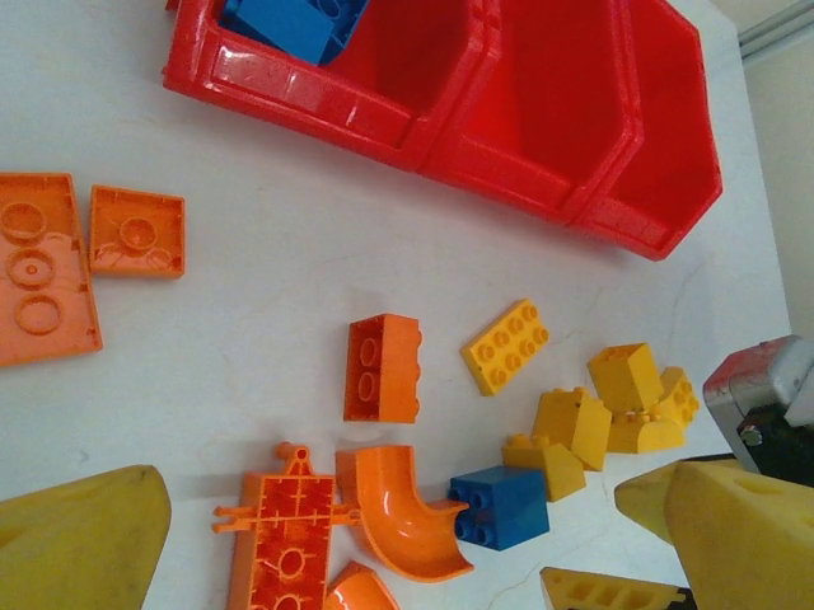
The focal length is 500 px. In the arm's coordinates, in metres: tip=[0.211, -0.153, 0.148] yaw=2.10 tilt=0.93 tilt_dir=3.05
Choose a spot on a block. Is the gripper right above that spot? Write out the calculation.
Block: at (504, 348)
Spot straight below the gripper: (206, 462)
Error right in the image ~ 0.161 m
Error up in the image ~ 0.060 m
Image right, in the arm's axes = (cos(yaw), sin(yaw)) = (cos(2.10), sin(2.10)) = (-0.505, 0.863)
Image up, in the arm's axes = (-sin(yaw), cos(yaw)) = (-0.863, -0.505)
Move = error right * image right + error up * image up = 0.161 * (-0.505, 0.863) + 0.060 * (-0.863, -0.505) = (-0.133, 0.109) m
Target = tip + move = (0.211, -0.153) + (-0.133, 0.109) = (0.078, -0.044) m
Distance to move = sqrt((-0.133)**2 + 0.109**2) = 0.172 m
Lined up (within 0.02 m)? 0.172 >= 0.02, so no
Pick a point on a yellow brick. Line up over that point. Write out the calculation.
Yellow brick: at (623, 369)
Spot straight below the gripper: (206, 462)
Error right in the image ~ 0.259 m
Error up in the image ~ 0.052 m
Image right, in the arm's axes = (cos(yaw), sin(yaw)) = (cos(2.10), sin(2.10)) = (-0.505, 0.863)
Image up, in the arm's axes = (-sin(yaw), cos(yaw)) = (-0.863, -0.505)
Move = error right * image right + error up * image up = 0.259 * (-0.505, 0.863) + 0.052 * (-0.863, -0.505) = (-0.176, 0.197) m
Target = tip + move = (0.211, -0.153) + (-0.176, 0.197) = (0.035, 0.044) m
Distance to move = sqrt((-0.176)**2 + 0.197**2) = 0.264 m
Lined up before moving (within 0.02 m)? 0.264 >= 0.02, so no
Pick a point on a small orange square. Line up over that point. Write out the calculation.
Small orange square: at (136, 228)
Spot straight below the gripper: (206, 462)
Error right in the image ~ -0.037 m
Error up in the image ~ 0.088 m
Image right, in the arm's axes = (cos(yaw), sin(yaw)) = (cos(2.10), sin(2.10)) = (-0.505, 0.863)
Image up, in the arm's axes = (-sin(yaw), cos(yaw)) = (-0.863, -0.505)
Move = error right * image right + error up * image up = -0.037 * (-0.505, 0.863) + 0.088 * (-0.863, -0.505) = (-0.057, -0.076) m
Target = tip + move = (0.211, -0.153) + (-0.057, -0.076) = (0.154, -0.229) m
Distance to move = sqrt((-0.057)**2 + (-0.076)**2) = 0.095 m
Lined up before moving (within 0.02 m)? 0.095 >= 0.02, so no
